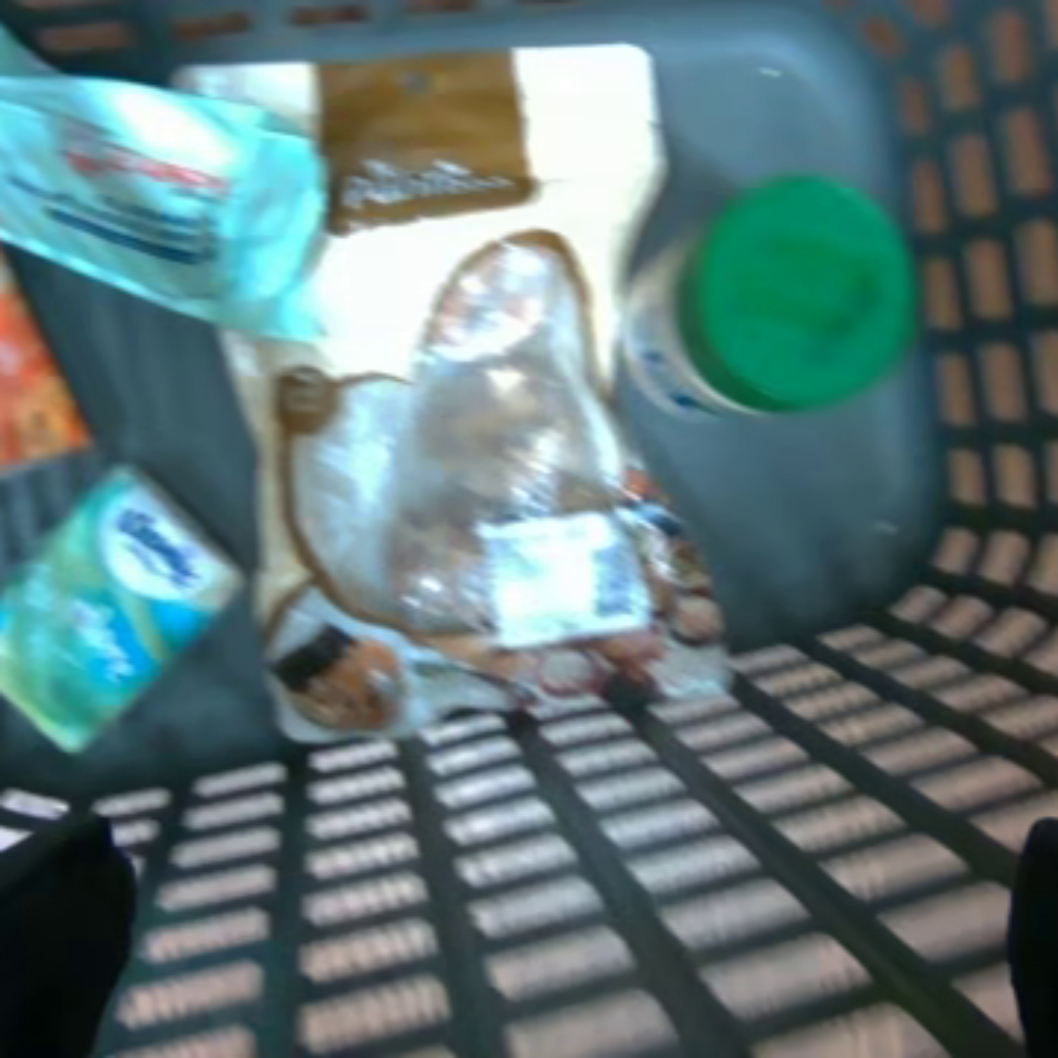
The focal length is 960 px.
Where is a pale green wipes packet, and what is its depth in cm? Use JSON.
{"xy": [142, 180], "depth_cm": 28.6}
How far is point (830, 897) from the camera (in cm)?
19.3
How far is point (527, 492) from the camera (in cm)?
31.5
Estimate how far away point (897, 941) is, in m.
0.175
